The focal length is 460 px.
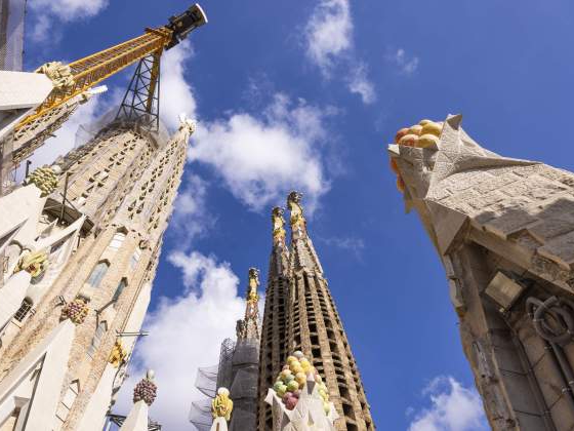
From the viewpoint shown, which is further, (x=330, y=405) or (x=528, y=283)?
(x=330, y=405)

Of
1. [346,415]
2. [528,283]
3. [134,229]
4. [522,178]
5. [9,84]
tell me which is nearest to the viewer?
[528,283]

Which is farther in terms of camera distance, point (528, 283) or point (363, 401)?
point (363, 401)

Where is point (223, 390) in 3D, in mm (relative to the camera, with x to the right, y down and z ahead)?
(-1967, 5442, 14421)

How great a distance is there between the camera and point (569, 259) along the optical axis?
3293 millimetres

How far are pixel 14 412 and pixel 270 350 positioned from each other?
20053mm

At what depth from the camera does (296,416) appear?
427 inches

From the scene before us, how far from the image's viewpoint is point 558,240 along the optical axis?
3507mm

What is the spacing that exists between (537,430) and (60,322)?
10444 millimetres

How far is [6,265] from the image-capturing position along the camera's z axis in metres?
10.2

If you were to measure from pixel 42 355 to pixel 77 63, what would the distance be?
10973mm

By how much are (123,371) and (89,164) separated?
32.0ft

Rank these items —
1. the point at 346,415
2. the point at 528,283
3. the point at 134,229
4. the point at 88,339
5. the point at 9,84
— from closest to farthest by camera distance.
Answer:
the point at 528,283, the point at 9,84, the point at 88,339, the point at 134,229, the point at 346,415

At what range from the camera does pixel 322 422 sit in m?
11.1

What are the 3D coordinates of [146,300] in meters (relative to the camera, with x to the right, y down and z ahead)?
(-5.24, 3.14, 17.15)

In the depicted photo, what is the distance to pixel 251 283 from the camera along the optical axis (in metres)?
44.7

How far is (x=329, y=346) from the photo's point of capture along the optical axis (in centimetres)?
2481

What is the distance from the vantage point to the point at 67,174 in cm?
1692

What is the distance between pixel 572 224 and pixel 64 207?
16.0 m

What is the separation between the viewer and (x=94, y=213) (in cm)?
1771

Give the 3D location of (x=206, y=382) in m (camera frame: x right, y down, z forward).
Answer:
(-6.05, 12.51, 34.75)

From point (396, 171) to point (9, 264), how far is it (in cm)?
911

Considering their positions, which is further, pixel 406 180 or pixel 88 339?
pixel 88 339
